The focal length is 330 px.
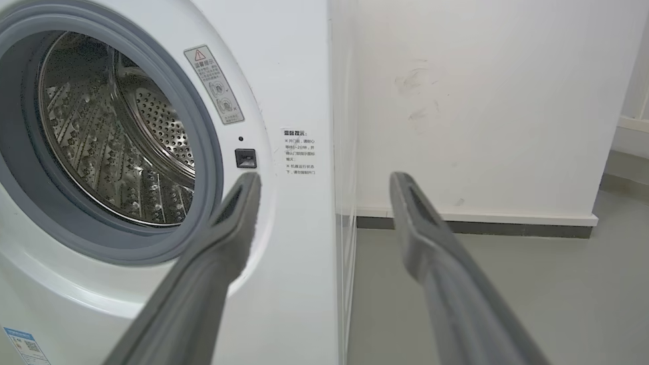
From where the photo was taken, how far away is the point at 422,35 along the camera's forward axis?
2.691 ft

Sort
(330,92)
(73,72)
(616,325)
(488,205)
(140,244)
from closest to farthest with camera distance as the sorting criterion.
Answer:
(330,92), (140,244), (73,72), (616,325), (488,205)

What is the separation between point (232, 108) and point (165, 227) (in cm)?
27.6

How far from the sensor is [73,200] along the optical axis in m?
0.51

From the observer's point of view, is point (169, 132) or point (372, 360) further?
point (169, 132)

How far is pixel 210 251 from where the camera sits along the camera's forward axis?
80 millimetres

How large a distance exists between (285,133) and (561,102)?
32.98 inches

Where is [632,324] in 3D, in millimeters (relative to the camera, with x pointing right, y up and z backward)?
(681, -315, -713)

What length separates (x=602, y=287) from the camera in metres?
0.81

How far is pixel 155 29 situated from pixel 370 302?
727mm

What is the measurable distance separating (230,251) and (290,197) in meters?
0.27

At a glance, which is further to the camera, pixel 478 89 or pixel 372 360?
pixel 478 89

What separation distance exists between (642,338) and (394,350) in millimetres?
526

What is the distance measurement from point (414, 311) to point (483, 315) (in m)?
0.79

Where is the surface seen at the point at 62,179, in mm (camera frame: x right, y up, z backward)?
(-426, 5, -516)

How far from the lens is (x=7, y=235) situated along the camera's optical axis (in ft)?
1.58

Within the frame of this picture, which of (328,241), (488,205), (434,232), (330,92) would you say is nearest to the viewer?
(434,232)

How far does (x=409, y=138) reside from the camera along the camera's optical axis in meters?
0.95

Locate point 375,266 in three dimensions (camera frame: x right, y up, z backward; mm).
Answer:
(143, -234, -933)

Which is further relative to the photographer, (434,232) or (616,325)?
(616,325)

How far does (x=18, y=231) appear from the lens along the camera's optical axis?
1.563 ft

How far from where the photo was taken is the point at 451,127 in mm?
910

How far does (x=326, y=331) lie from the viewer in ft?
1.44
